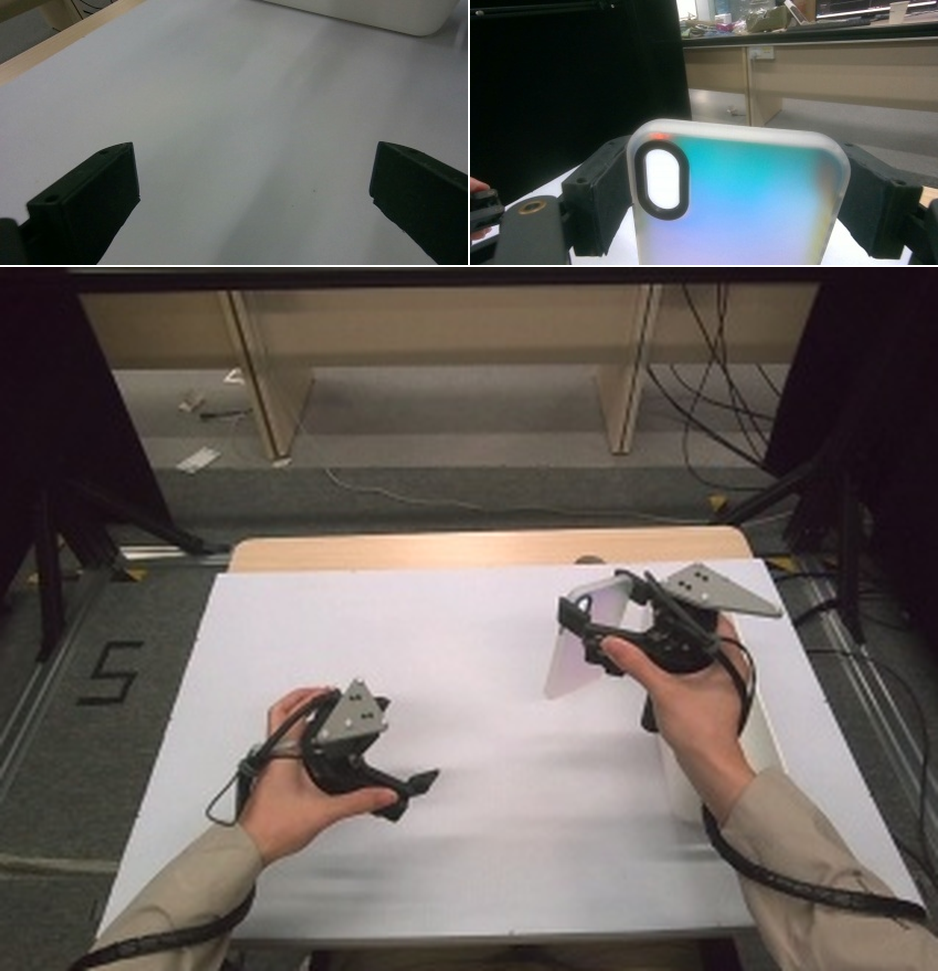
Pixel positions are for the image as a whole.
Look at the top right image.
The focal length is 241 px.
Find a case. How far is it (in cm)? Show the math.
Pixel: (746, 193)
Opposite edges: (631, 192), (844, 192)
Size in pixels = 844 - 631 = 213 px
True size ≈ 7.0 cm
Depth = focal length × true size / size in pixels = 241 × 7.0 / 213 = 7.9 cm
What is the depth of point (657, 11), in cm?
132.8
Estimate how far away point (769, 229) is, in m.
0.083
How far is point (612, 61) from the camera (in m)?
1.336
